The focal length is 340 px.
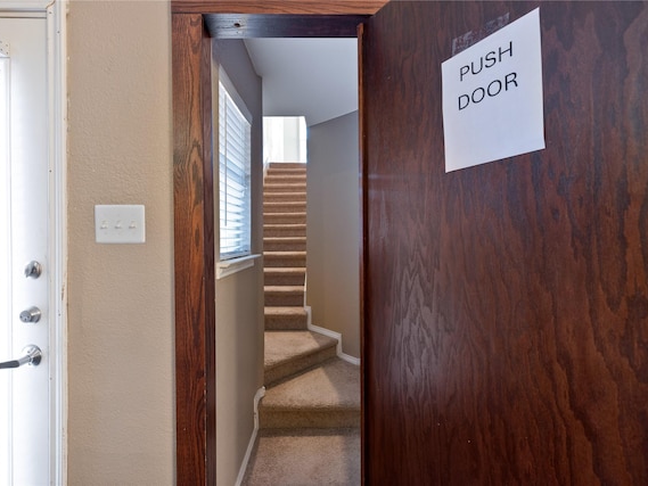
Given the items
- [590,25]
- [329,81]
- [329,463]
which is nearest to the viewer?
[590,25]

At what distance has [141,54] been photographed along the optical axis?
1046 mm

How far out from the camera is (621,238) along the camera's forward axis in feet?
1.79

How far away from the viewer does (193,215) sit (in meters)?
1.05

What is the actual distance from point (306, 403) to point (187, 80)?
2.01 m

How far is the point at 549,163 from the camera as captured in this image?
63 cm

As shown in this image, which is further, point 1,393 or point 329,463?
point 329,463

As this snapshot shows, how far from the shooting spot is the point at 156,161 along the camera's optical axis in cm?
105

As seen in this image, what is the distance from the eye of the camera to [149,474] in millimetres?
1055

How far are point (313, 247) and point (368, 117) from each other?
239 cm

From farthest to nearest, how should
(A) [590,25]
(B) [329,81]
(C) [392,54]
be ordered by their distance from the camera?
(B) [329,81]
(C) [392,54]
(A) [590,25]

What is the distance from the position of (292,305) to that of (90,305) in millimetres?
2529

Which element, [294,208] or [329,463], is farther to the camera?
[294,208]

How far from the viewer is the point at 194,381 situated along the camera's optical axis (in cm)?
105

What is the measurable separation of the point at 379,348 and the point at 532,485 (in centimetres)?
49

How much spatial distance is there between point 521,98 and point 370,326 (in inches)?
29.7

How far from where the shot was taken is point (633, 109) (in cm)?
53

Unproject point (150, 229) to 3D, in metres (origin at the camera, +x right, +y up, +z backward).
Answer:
(-0.53, 0.04, -1.05)

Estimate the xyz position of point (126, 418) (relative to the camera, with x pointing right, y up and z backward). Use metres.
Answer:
(-0.61, -0.54, -1.06)

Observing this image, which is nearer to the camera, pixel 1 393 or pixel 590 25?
pixel 590 25

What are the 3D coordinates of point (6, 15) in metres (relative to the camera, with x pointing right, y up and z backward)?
(-0.93, 0.67, -1.01)

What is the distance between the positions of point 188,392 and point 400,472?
68cm

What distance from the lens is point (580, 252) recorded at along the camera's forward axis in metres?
0.59
